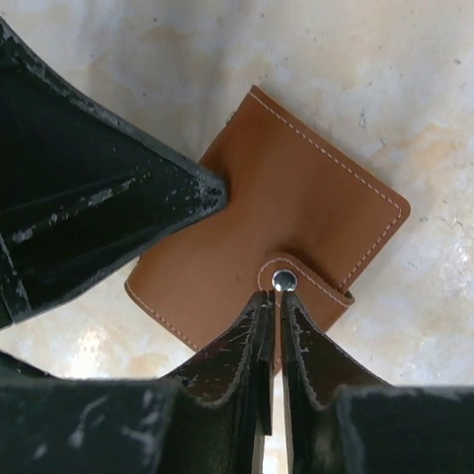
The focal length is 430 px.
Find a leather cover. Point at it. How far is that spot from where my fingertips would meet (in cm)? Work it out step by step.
Where the fingertips would meet: pixel (275, 298), depth: about 14.9 cm
Leather cover: pixel (311, 217), depth: about 17.6 cm
Ahead = object depth - fingertip depth = 17.6 - 14.9 = 2.7 cm
Right of the fingertips: about 1.4 cm
Down from the fingertips: about -3.0 cm
Straight-line distance = sqrt(ahead^2 + right^2 + down^2) = sqrt(2.7^2 + 1.4^2 + (-3.0)^2) = 4.3 cm
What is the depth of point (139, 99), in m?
0.182
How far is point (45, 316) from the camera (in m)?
0.218
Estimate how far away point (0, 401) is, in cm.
3.3
